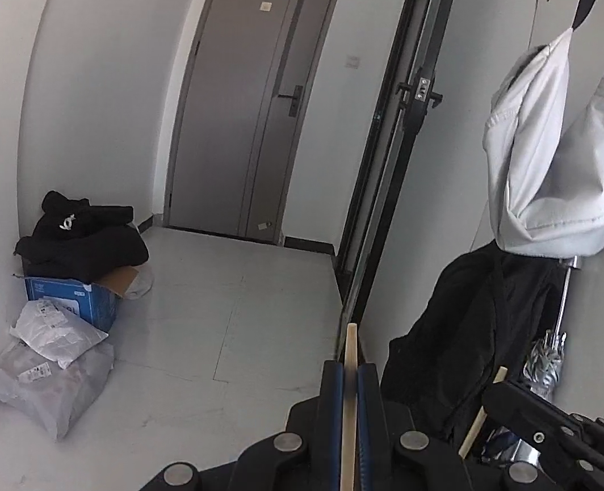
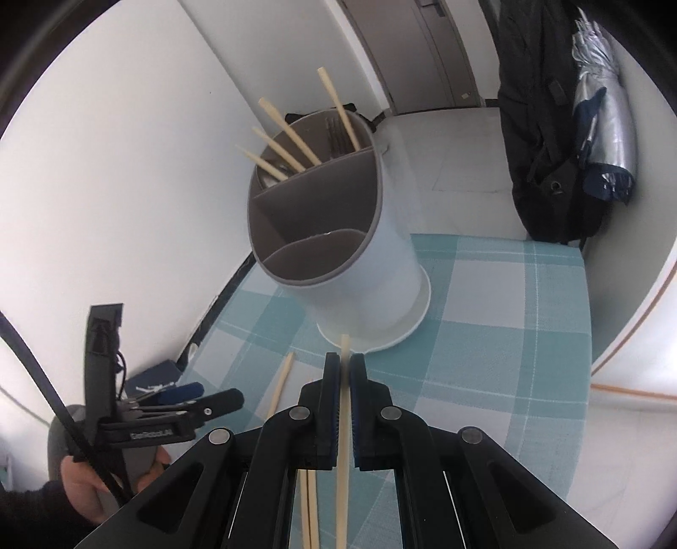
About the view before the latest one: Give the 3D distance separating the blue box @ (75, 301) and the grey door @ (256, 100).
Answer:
about 1.647 meters
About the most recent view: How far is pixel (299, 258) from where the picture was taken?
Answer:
about 0.171 meters
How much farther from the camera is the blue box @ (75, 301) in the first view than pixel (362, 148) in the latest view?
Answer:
0.822 meters
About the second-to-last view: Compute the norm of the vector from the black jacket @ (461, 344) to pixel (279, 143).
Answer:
about 2.024 meters
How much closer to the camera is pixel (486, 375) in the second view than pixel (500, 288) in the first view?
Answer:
0.205 meters
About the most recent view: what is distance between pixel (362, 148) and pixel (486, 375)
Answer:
about 0.185 meters
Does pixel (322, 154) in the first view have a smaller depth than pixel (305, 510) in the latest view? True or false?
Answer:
false
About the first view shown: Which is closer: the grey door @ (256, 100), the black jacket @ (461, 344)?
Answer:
the black jacket
